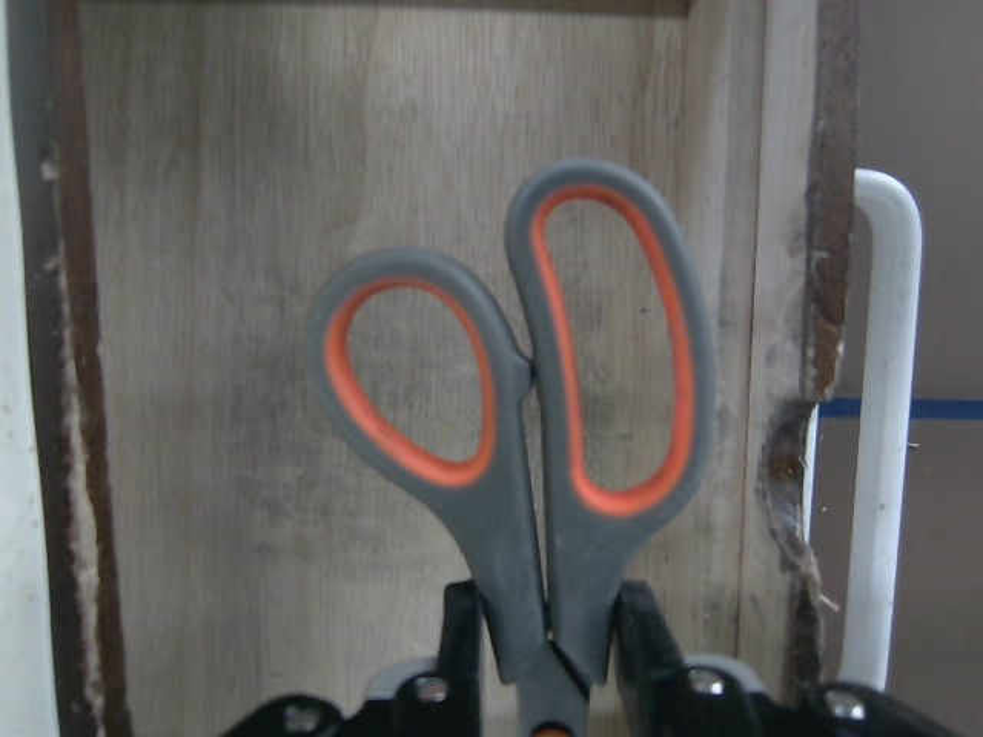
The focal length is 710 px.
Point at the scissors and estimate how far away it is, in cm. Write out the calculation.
Position in the image: (550, 648)
Edge pixels: (438, 516), (710, 353)
Apparent size = √((710 − 438)² + (516 − 353)²) = 317 px
Actual size ≈ 6.9 cm
Depth = focal length × actual size / apparent size = 710 × 6.9 / 317 = 15.5 cm
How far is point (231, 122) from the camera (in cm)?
22.3
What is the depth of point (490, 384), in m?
0.140
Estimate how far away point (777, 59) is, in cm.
18.3
